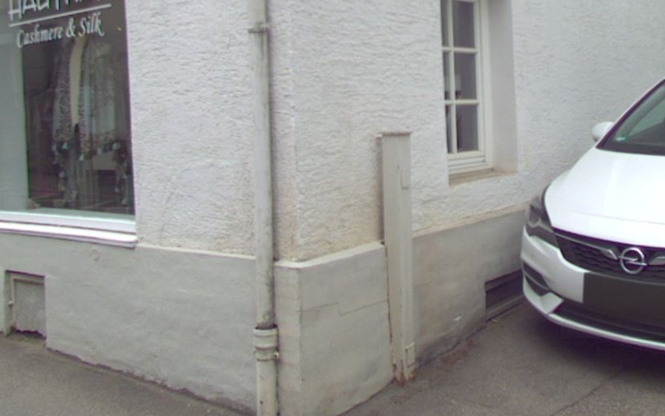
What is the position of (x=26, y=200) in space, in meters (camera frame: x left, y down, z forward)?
(2.09, -0.06, 5.76)

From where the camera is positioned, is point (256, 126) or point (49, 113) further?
point (49, 113)

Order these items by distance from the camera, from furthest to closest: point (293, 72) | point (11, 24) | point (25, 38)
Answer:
point (11, 24) > point (25, 38) > point (293, 72)

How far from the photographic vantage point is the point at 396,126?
392 centimetres

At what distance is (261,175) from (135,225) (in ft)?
14.1

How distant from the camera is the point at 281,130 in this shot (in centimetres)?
364

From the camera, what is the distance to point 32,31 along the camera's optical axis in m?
4.98

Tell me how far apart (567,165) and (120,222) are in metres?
4.63

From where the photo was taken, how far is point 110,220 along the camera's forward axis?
7902 mm

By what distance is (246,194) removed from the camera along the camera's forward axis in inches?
381

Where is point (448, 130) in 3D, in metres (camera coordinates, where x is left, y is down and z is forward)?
(-0.65, -0.42, 4.53)

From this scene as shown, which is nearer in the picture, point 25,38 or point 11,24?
point 25,38

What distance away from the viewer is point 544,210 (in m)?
4.57

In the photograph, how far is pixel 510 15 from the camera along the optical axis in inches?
199

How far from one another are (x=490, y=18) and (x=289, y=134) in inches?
82.9

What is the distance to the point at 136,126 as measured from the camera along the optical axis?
169 inches

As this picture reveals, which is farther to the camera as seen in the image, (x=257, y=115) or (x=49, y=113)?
(x=49, y=113)

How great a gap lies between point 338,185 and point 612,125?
96.3 inches

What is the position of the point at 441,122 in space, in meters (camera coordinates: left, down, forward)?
(-0.60, -0.46, 4.44)

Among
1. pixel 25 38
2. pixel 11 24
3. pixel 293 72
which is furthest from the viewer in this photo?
pixel 11 24

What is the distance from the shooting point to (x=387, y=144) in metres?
3.95

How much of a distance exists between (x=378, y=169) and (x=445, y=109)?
695mm

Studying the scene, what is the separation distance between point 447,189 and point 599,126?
1.61 meters
